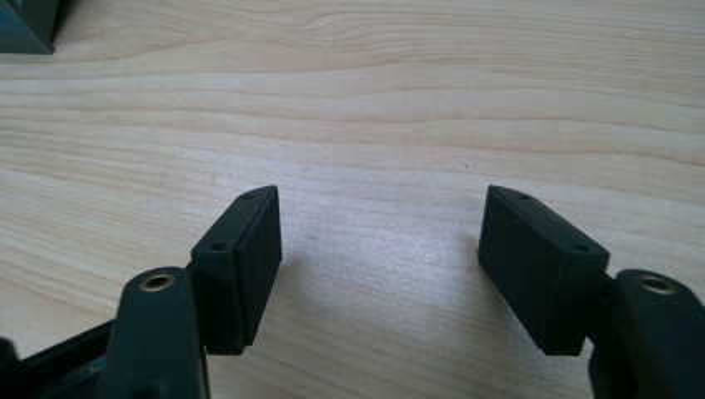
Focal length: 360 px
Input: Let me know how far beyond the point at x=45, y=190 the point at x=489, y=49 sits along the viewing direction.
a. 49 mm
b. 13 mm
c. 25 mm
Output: c
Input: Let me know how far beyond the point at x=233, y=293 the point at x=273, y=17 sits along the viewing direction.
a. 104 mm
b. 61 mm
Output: a
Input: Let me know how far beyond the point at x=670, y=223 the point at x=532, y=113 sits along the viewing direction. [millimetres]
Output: 24 mm
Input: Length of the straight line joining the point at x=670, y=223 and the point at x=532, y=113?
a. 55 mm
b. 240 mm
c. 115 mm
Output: a
